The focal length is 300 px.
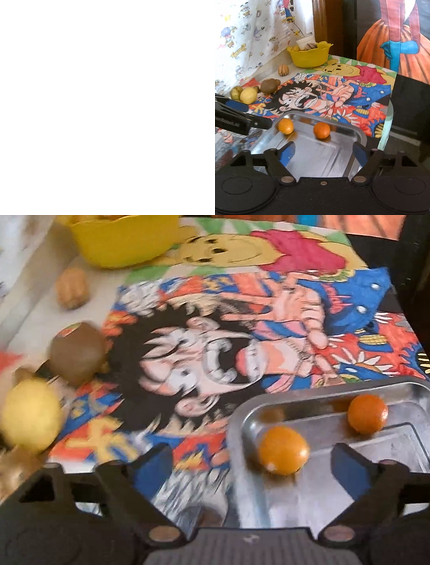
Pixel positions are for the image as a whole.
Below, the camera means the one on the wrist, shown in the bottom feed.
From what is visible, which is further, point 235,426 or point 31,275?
point 31,275

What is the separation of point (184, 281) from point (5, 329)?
252mm

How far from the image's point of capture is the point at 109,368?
0.29m

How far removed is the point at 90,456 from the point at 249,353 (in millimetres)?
176

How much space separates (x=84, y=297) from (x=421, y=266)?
3.347 feet

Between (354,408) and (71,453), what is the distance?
0.23 metres

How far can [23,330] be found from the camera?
0.34 m

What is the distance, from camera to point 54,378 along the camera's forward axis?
27.9cm

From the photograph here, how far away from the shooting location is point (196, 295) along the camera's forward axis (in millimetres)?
355

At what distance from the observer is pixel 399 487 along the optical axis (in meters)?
0.08

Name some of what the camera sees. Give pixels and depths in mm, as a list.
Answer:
- yellow fruit [31,413]: 202 mm
- yellow bowl [125,237]: 356 mm
- brown fruit [78,353]: 250 mm
- shallow metal tray [426,393]: 226 mm
- striped nut [73,293]: 341 mm

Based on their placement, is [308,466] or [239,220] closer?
[308,466]

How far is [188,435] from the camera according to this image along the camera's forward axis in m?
0.23

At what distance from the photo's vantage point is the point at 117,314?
0.34m

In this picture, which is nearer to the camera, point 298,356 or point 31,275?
point 298,356

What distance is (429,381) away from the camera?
0.25 meters

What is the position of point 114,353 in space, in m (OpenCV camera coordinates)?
(-0.106, -0.037, 0.300)

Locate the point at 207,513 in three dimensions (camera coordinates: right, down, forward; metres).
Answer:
(-0.006, 0.083, 0.189)
